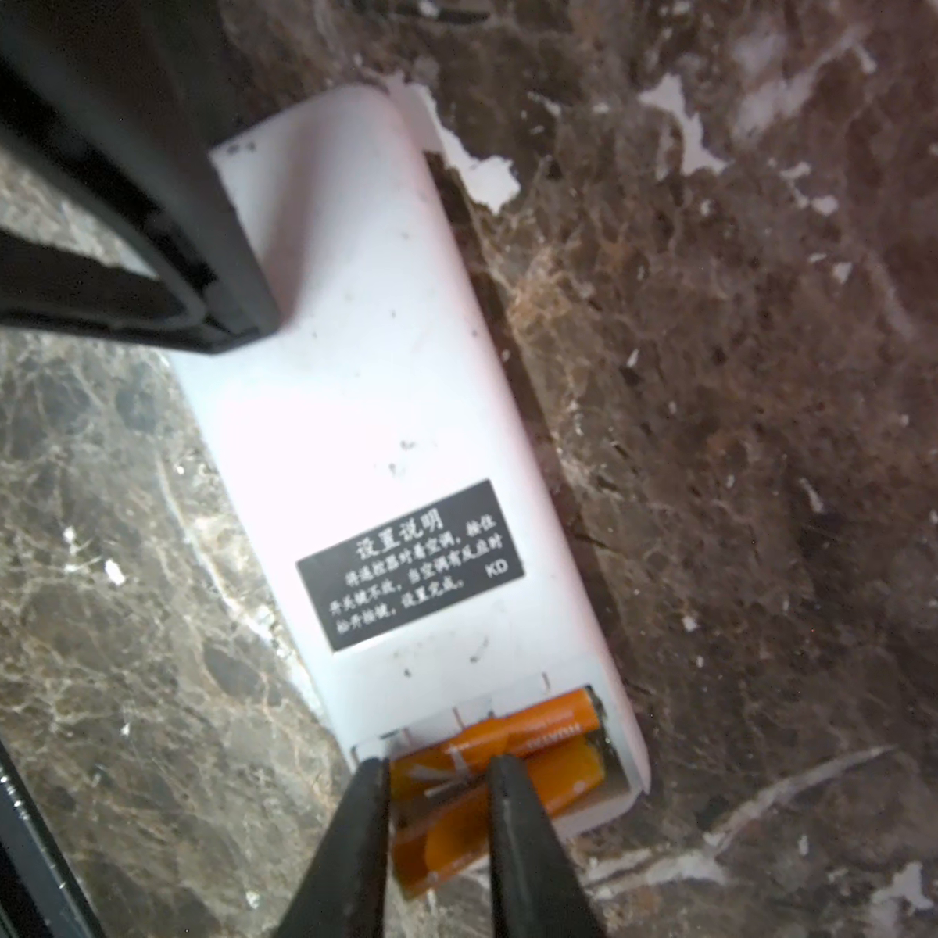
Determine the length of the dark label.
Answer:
~0.036 m
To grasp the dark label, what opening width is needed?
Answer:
~0.017 m
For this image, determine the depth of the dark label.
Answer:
~0.092 m
